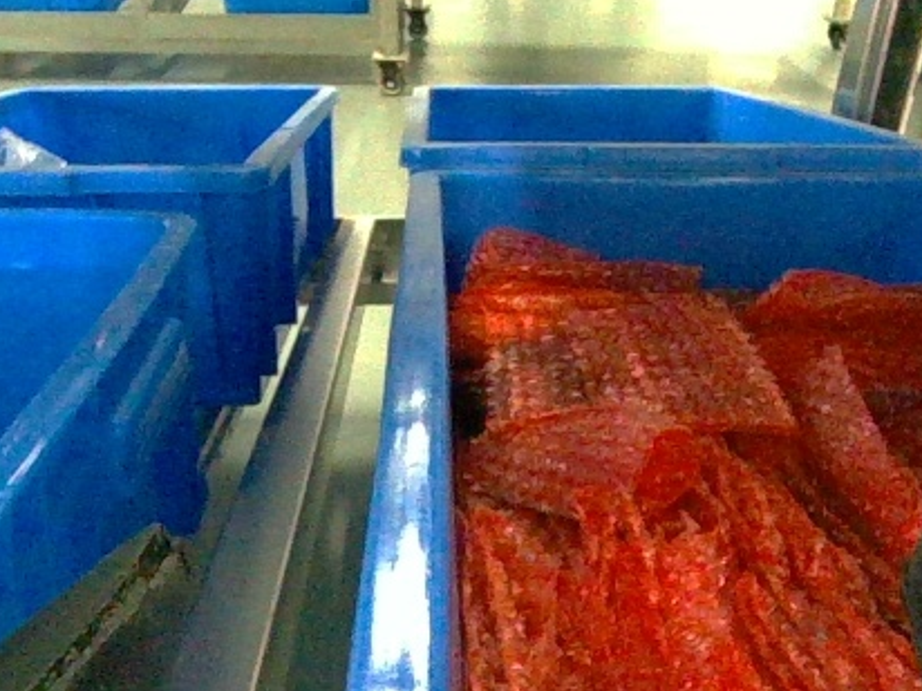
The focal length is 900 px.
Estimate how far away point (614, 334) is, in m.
0.476
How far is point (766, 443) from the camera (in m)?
0.416
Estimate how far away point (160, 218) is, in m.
0.461
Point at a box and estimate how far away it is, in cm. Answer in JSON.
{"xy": [551, 126], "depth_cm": 99.6}
